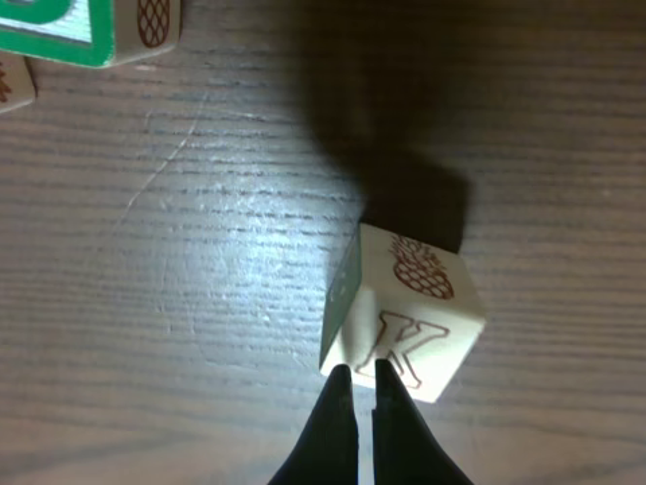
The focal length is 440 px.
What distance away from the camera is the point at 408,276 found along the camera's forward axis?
100 mm

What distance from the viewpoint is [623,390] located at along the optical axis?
140 mm

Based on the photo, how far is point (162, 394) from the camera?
15.3 centimetres

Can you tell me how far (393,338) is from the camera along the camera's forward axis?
0.316ft

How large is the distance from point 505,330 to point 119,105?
123 mm

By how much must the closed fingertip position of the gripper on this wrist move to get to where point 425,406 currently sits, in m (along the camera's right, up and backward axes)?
(0.030, -0.022, -0.054)

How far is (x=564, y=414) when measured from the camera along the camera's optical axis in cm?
14.8

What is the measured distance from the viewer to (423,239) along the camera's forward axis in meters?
0.118

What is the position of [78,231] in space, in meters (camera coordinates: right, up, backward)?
(-0.067, 0.003, -0.124)

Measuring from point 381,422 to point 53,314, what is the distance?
115mm

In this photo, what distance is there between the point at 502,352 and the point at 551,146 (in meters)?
0.067

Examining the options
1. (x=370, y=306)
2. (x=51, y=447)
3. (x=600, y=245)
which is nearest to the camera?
(x=370, y=306)

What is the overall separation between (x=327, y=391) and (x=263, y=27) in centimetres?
7.7

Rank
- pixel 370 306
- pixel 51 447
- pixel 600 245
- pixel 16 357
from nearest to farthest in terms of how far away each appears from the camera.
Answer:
pixel 370 306 → pixel 600 245 → pixel 16 357 → pixel 51 447

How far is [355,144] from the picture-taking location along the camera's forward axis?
0.351ft

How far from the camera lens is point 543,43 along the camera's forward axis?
93 mm

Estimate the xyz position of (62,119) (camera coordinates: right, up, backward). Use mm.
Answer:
(-63, 30, -109)

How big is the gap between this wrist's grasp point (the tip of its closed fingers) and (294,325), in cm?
4.4

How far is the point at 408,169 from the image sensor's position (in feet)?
0.357

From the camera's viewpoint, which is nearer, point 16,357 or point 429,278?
point 429,278

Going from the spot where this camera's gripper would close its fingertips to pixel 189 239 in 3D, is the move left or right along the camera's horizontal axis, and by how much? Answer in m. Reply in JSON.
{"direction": "left", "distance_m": 0.043}

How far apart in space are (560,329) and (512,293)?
0.022 meters

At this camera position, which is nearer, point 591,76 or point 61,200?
point 591,76

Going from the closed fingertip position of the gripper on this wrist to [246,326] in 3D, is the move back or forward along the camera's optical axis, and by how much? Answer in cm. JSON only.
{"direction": "forward", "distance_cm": 4.2}

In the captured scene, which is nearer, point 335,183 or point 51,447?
point 335,183

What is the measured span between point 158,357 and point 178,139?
0.243 feet

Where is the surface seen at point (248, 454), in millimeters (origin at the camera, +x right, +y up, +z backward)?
(-28, -80, -166)
